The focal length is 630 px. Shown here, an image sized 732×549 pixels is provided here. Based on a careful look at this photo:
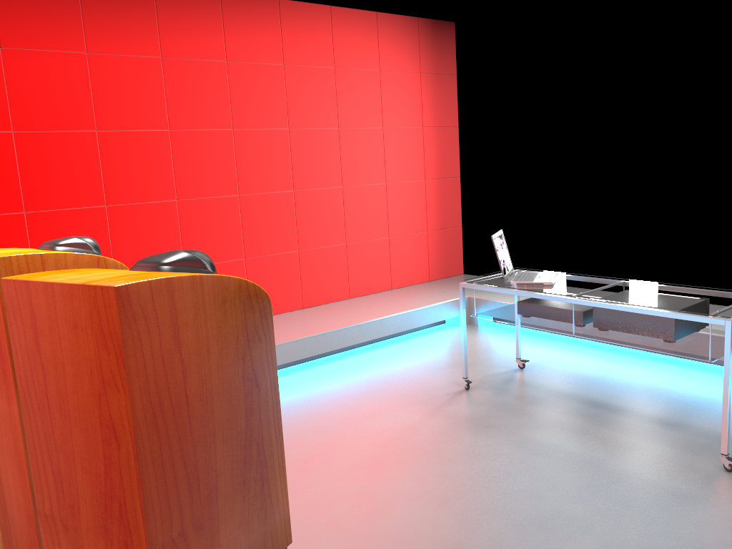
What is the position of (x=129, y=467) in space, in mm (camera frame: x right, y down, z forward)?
(-245, 200, 657)

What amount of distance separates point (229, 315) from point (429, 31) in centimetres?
580

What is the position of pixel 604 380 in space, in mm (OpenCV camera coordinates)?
(1490, 664, 3962)

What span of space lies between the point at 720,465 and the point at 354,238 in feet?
11.5

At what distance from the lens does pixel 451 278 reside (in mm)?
6399

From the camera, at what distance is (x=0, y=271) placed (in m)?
1.02

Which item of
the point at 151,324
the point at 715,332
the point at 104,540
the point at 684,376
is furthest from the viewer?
the point at 684,376

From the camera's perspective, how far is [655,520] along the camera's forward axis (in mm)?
2434

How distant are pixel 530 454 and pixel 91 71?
141 inches

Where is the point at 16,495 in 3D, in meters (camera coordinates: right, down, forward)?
(-0.62, 0.40, 1.13)

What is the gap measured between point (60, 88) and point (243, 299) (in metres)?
3.96

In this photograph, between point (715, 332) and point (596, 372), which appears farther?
point (596, 372)

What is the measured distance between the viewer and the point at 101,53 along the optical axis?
4203mm

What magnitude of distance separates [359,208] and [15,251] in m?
4.64

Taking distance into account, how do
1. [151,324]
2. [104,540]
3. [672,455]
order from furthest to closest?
[672,455] → [104,540] → [151,324]

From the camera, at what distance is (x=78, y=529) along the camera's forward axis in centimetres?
73

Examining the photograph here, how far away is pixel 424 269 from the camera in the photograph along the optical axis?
625cm

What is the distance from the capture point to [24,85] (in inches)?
155

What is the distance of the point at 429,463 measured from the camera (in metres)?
3.00

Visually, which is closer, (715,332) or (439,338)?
(715,332)

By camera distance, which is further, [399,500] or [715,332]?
[715,332]

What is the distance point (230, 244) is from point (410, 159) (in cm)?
202

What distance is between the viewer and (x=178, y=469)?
69 centimetres
